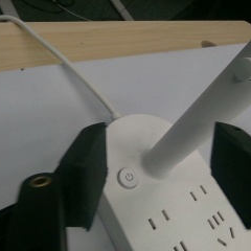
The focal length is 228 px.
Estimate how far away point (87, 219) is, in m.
0.074
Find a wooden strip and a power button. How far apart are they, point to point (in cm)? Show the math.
Wooden strip: pixel (75, 44), depth: about 30.1 cm
Power button: pixel (127, 178), depth: about 16.6 cm
Difference across the image: about 16.5 cm
Depth difference = 30.1 - 16.6 = 13.5 cm
Straight-line distance = sqrt(difference across the image^2 + depth difference^2) = sqrt(16.5^2 + 13.5^2) = 21.3 cm
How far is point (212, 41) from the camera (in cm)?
44.2
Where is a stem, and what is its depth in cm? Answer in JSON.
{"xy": [210, 119], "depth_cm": 11.5}
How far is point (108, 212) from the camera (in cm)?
16.1
